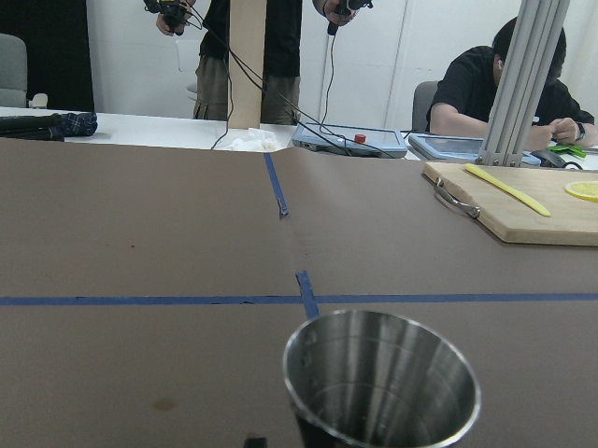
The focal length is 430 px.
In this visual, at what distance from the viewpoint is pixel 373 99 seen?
8.616 ft

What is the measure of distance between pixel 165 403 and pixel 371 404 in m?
0.143

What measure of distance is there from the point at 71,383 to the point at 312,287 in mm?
182

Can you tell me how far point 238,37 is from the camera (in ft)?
3.817

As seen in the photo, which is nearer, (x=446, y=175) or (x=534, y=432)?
(x=534, y=432)

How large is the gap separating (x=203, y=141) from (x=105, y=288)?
0.831m

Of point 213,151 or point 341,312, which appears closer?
point 341,312

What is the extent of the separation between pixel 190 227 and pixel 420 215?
26.8cm

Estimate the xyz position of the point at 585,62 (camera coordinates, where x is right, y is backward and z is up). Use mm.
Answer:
(1575, -2376, 907)

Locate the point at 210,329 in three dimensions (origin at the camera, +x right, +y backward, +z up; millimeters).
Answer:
(-60, -294, -70)

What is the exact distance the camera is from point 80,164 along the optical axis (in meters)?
0.563

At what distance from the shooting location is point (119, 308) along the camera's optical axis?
1.002 feet

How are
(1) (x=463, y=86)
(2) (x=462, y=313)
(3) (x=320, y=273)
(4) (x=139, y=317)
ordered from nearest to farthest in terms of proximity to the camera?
(4) (x=139, y=317), (2) (x=462, y=313), (3) (x=320, y=273), (1) (x=463, y=86)

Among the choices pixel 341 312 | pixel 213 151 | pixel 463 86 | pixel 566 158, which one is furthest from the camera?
pixel 463 86

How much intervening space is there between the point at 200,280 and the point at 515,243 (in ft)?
1.097

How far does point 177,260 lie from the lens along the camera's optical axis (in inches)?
14.59

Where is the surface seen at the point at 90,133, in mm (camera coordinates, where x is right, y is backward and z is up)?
(-502, -1042, 223)

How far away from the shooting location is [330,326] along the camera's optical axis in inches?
5.03

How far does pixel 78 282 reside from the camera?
0.329 m

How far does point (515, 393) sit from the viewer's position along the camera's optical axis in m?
0.267

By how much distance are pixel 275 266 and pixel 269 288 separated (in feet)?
0.118

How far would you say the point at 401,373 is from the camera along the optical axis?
130mm

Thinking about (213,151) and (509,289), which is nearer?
(509,289)
